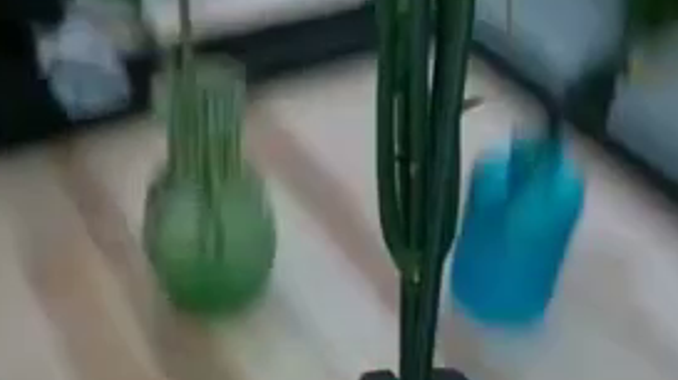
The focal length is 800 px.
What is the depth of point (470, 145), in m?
0.603
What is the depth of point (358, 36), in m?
0.686
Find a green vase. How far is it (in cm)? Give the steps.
Location: (207, 209)
Endpoints: (209, 60), (209, 314)
Span in pixels = 314 − 60 = 254 px
True span ≈ 13.5 cm
Distance from the camera = focal length × true span / span in pixels = 800 × 13.5 / 254 = 42.5 cm
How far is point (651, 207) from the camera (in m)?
0.564
